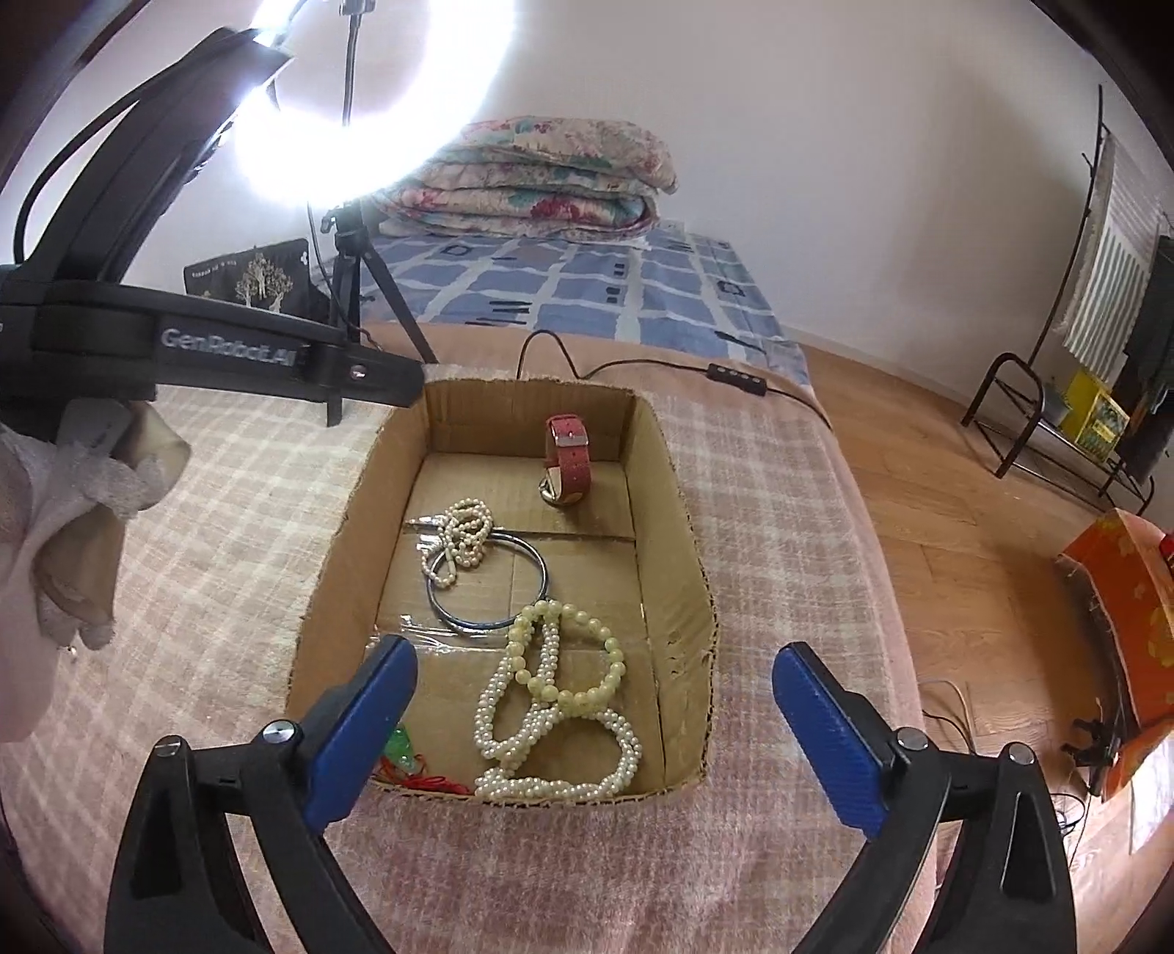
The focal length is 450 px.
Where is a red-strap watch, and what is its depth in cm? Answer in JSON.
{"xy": [564, 485], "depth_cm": 26.7}
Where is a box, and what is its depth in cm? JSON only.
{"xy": [621, 551], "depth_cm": 28.5}
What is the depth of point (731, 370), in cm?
47.0
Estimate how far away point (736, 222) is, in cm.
121.2
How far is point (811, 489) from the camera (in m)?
0.349
